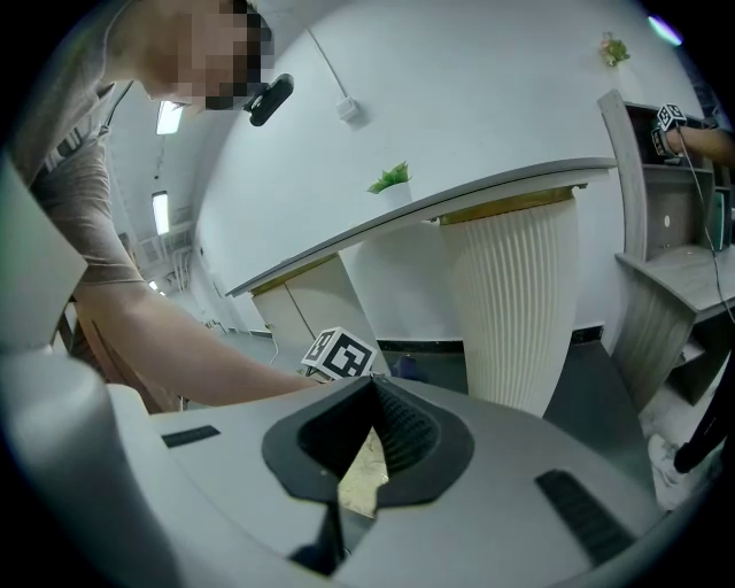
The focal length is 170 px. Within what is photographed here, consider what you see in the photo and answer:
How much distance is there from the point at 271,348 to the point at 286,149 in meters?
1.92

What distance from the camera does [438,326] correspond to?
2.951 ft

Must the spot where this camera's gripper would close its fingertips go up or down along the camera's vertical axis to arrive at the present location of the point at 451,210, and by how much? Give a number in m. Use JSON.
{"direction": "up", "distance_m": 0.153}

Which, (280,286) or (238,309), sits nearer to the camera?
(280,286)

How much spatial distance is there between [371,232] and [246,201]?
1461 millimetres

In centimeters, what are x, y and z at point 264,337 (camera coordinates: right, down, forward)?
(-146.6, 58.3, 208.6)

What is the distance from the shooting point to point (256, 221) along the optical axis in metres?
1.14

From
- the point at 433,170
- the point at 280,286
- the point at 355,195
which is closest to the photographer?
the point at 280,286

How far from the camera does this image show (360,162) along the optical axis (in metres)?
0.67

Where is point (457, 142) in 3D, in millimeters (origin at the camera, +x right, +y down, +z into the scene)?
(309, -553, 477)

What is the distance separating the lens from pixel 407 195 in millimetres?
482

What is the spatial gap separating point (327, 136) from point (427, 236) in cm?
69.3

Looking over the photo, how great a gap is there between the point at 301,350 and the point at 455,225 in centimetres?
61.1

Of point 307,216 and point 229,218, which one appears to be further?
point 229,218

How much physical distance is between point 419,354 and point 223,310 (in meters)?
3.36

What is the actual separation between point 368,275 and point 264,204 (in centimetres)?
90.6

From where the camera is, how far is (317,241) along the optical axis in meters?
0.96

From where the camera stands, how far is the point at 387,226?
0.23 m

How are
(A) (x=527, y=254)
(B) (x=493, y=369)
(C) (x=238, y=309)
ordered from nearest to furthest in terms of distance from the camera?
(A) (x=527, y=254) < (B) (x=493, y=369) < (C) (x=238, y=309)

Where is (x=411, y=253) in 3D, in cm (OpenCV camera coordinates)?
(17.9, -19.0, 78.3)

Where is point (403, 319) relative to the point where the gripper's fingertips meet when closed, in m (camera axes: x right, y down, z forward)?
(0.183, 0.096, 0.873)

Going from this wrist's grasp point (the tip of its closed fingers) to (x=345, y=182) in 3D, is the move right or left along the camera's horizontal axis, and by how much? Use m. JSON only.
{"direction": "left", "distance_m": 0.127}

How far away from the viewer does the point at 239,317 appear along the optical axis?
7.341 ft

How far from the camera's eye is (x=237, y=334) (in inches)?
99.23

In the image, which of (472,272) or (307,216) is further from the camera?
(307,216)

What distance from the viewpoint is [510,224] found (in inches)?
7.58

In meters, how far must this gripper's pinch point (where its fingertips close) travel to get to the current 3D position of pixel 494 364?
0.36
